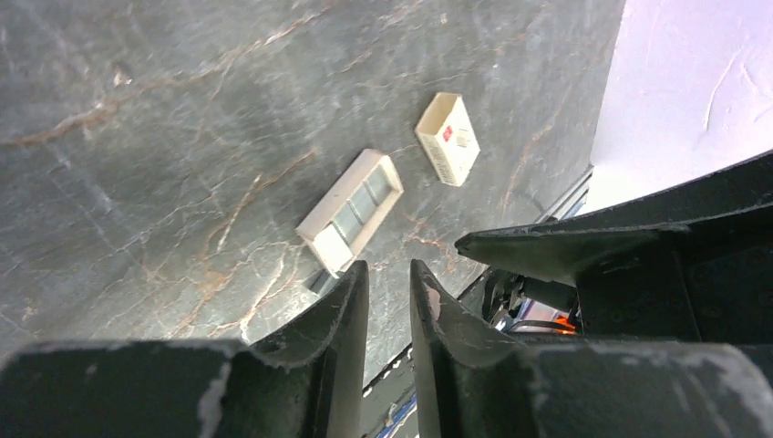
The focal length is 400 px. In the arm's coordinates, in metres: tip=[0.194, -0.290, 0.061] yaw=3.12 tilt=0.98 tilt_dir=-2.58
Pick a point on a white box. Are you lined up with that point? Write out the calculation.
White box: pixel (444, 128)
Going straight down, the gripper lands at: (310, 238)
Offset right in the image: about 0.092 m
Offset up in the image: about 0.036 m
Image right, in the arm's axes = (cos(yaw), sin(yaw)) = (cos(3.12), sin(3.12)) = (-1.000, 0.022)
Image up, in the arm's axes = (-sin(yaw), cos(yaw)) = (-0.022, -1.000)
Move = offset right * image right + offset up * image up = 0.092 * (-1.000, 0.022) + 0.036 * (-0.022, -1.000) = (-0.093, -0.034) m
Target = tip + move = (0.194, -0.290) + (-0.093, -0.034) = (0.101, -0.324) m
Distance to move = sqrt((-0.093)^2 + (-0.034)^2) = 0.099 m
Lined up (within 0.02 m)? 0.099 >= 0.02, so no
